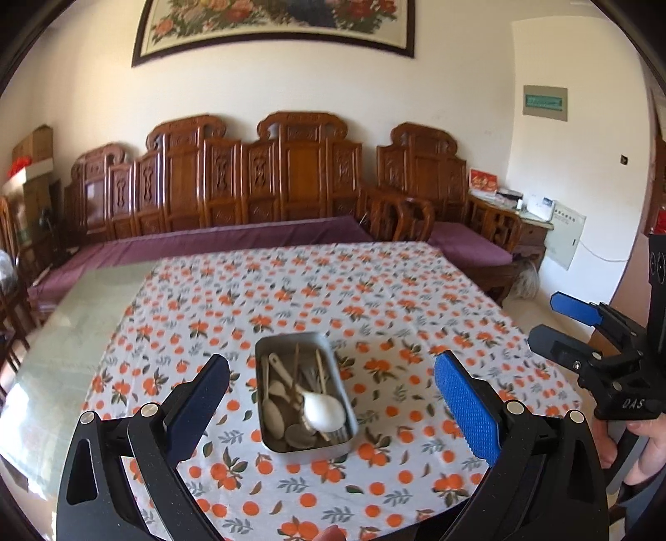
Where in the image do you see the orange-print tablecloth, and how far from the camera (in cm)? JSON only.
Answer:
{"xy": [375, 300], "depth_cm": 61.8}

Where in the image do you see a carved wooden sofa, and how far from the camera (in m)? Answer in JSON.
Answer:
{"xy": [258, 187], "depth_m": 1.330}

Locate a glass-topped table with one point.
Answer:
[83, 316]

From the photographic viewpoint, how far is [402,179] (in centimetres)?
149.4

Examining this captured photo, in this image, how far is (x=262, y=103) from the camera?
1.175m

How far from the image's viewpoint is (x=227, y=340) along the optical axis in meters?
0.472

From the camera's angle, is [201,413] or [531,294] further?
[531,294]

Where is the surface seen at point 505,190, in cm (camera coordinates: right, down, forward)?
(136.7, -73.7, 159.9)

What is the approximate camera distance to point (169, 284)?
0.625m

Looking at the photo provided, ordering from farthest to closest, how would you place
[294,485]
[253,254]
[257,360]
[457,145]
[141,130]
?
[457,145] > [141,130] > [253,254] > [257,360] > [294,485]

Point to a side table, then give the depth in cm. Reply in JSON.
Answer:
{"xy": [529, 221], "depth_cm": 128.6}

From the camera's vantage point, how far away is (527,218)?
1.324m

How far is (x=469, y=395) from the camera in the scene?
81 mm

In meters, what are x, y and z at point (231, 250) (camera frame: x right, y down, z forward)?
(-0.455, -0.148, 1.080)

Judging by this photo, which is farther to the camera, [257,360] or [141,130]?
[141,130]

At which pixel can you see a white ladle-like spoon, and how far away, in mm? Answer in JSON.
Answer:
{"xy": [323, 410], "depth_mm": 315}

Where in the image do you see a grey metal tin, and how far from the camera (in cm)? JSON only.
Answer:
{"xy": [267, 437], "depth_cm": 28.2}

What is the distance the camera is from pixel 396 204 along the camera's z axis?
1.007m

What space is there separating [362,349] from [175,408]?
431mm

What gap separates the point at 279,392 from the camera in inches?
14.21

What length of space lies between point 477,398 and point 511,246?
1577 mm

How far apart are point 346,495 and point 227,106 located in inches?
66.67

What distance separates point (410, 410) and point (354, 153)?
4.621ft
